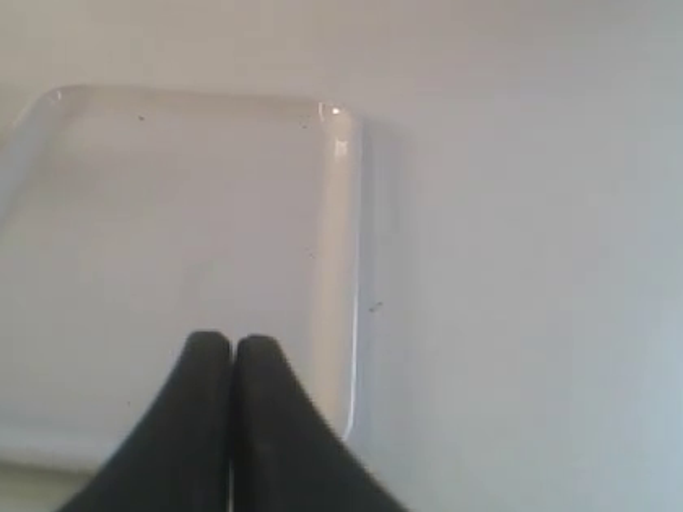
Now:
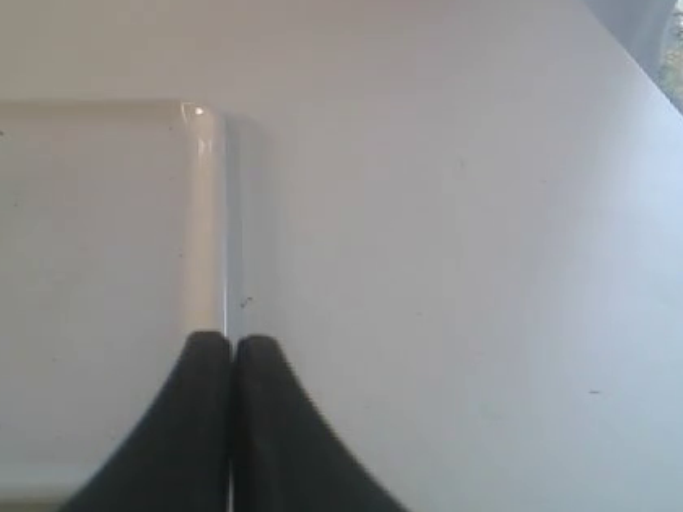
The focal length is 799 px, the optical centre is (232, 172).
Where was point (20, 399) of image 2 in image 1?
[151, 378]
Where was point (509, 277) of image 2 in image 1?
[661, 310]
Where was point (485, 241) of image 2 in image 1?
[636, 269]
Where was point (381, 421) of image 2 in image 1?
[514, 445]
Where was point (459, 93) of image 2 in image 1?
[612, 111]
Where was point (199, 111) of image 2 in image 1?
[336, 111]
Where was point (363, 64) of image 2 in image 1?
[508, 74]
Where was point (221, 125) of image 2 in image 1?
[357, 127]
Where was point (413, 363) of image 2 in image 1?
[552, 389]
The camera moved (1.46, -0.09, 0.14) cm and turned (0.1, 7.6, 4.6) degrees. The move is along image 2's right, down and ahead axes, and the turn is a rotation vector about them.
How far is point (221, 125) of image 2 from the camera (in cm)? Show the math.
In image 1: (357, 127)
Lens distortion: small
Corrected for the turn = (357, 127) rotated by (-0.1, -7.6, -4.6) degrees = (246, 123)
Shift in x = 246 - 221 = 25 px
Pixels from centre = 246 - 232 = 14 px
Depth = (focal length · move right - pixels from centre · move ahead) / shift = (799 · 1.46 - 14 · 0.14) / 25 = (1166.54 - 1.96) / 25 = 1164.58 / 25 = 46.6 cm
